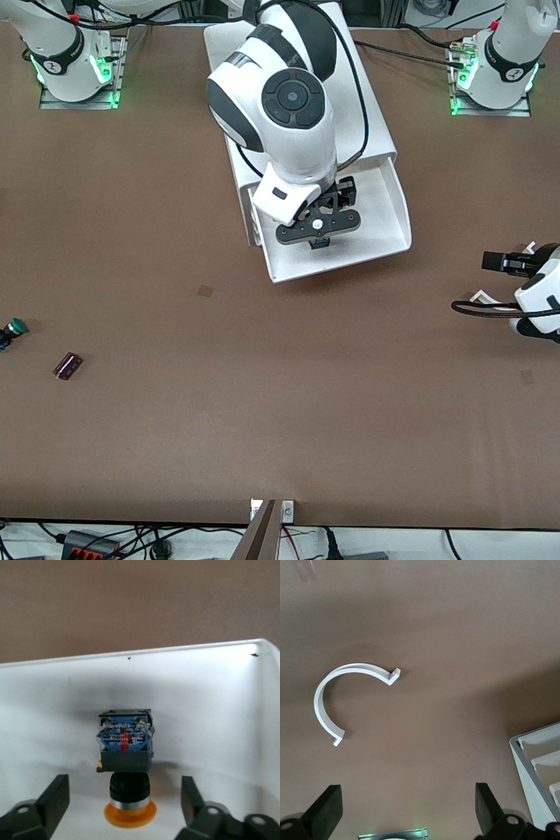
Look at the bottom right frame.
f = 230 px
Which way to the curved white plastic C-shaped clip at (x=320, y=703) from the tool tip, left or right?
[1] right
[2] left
[2]
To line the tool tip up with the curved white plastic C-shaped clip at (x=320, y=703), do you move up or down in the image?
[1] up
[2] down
[1]
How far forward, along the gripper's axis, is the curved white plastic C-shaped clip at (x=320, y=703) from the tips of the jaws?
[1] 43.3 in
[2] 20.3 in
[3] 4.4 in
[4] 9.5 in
[4]
